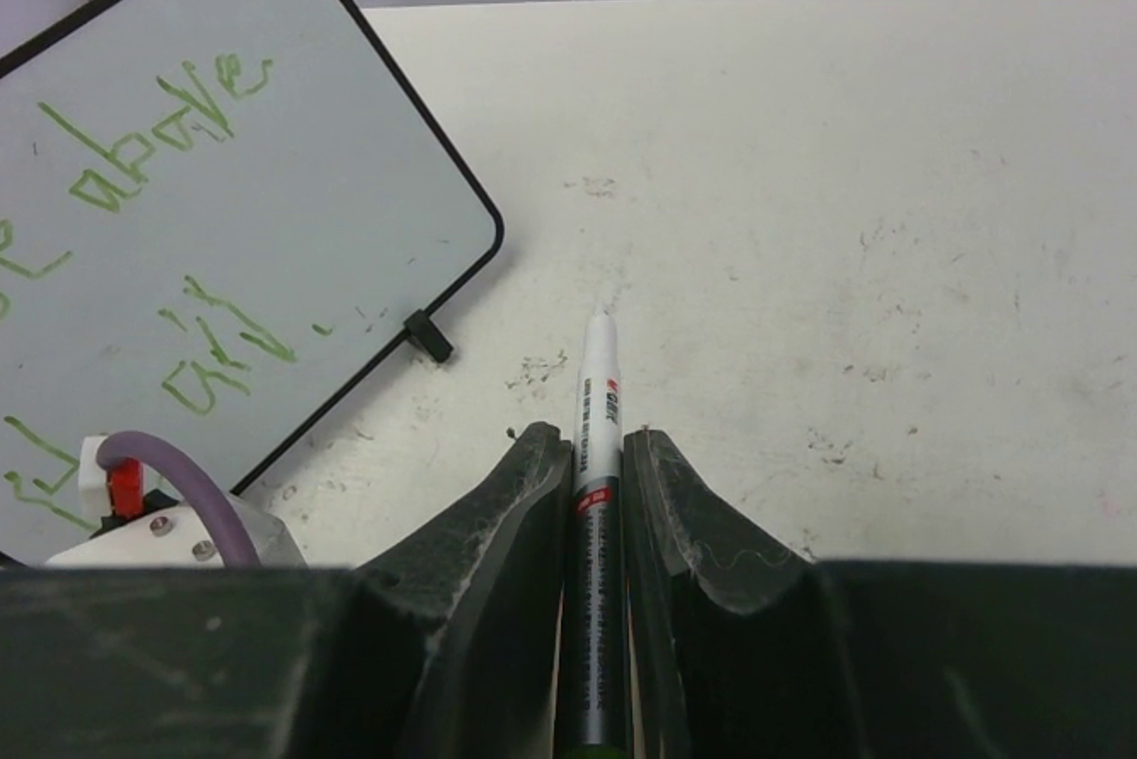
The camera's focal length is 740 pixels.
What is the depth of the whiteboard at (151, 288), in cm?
32.8
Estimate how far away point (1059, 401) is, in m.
0.360
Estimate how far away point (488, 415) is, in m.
0.413
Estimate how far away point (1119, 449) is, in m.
0.344
